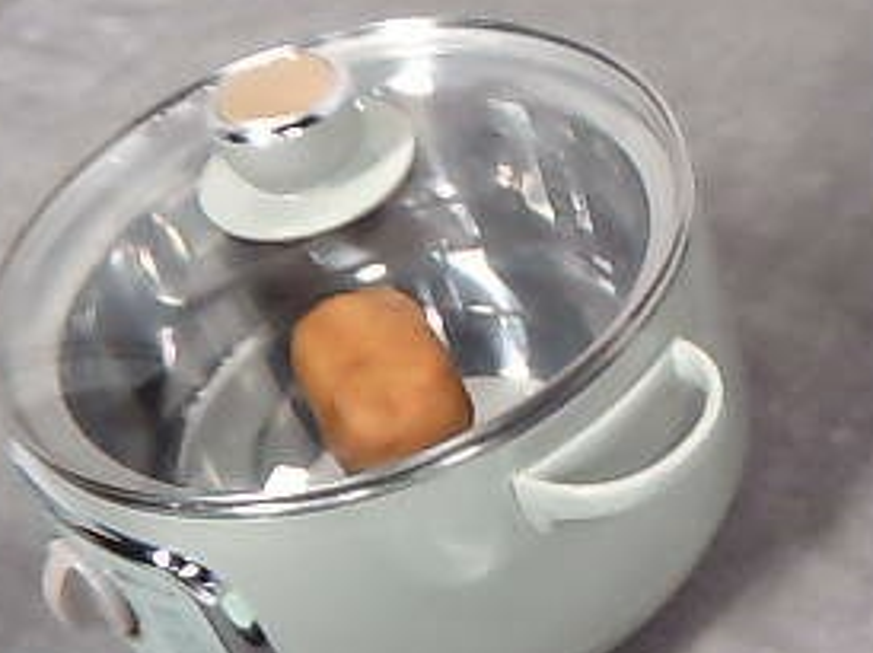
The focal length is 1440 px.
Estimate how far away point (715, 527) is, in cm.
49.5
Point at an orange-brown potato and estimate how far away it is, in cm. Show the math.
Pixel: (377, 377)
Edges: (311, 403), (442, 344)
Apparent span = √((442 − 311)² + (403 − 344)²) = 144 px
Physical span ≈ 4.9 cm
Distance = focal length × physical span / apparent span = 1440 × 4.9 / 144 = 49.0 cm
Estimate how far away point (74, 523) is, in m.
0.438
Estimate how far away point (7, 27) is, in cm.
91.0
